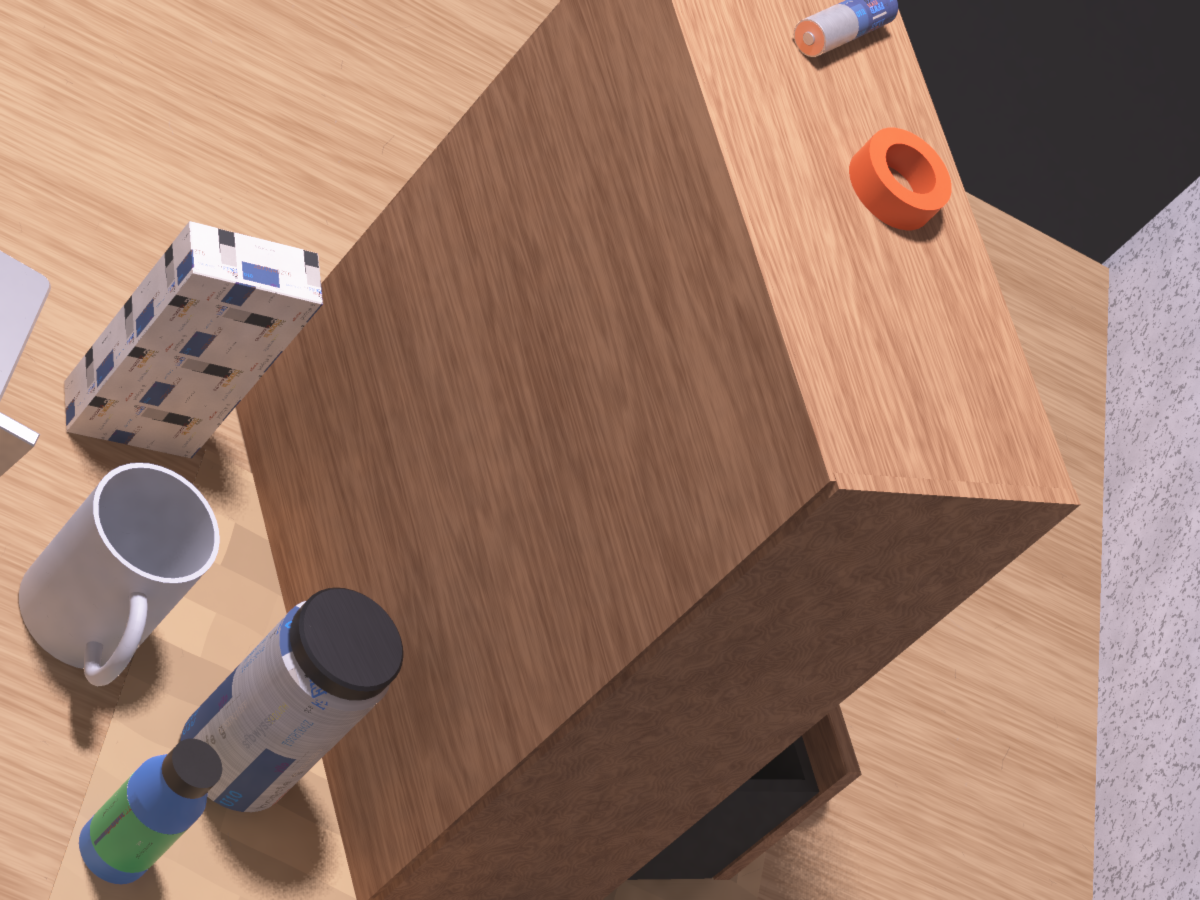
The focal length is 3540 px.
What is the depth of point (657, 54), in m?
1.855
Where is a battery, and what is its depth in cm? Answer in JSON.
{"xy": [842, 24], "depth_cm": 188.0}
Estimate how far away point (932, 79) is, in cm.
383.4
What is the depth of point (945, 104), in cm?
382.3
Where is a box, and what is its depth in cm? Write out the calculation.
Pixel: (192, 340)
Endpoints: (132, 295), (250, 387)
Size in pixels = √((250 − 132)² + (387 − 295)²) = 150 px
Real size ≈ 9.2 cm
Distance = focal length × real size / size in pixels = 3540 × 9.2 / 150 = 217.1 cm
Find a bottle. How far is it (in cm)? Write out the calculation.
Pixel: (149, 812)
Endpoints: (124, 782), (179, 836)
Size in pixels = √((179 − 124)² + (836 − 782)²) = 77 px
Real size ≈ 4.2 cm
Distance = focal length × real size / size in pixels = 3540 × 4.2 / 77 = 193.1 cm
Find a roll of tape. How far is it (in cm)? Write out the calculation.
Pixel: (888, 190)
Endpoints: (865, 143), (935, 213)
Size in pixels = √((935 − 865)² + (213 − 143)²) = 99 px
Real size ≈ 5.1 cm
Distance = focal length × real size / size in pixels = 3540 × 5.1 / 99 = 182.4 cm
